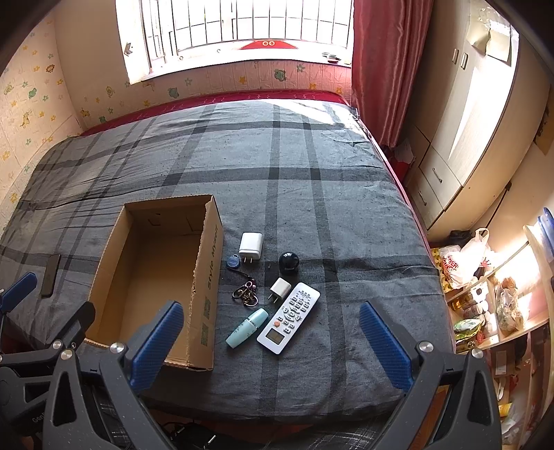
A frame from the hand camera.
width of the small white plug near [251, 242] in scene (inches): 1.8
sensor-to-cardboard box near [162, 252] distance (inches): 17.2
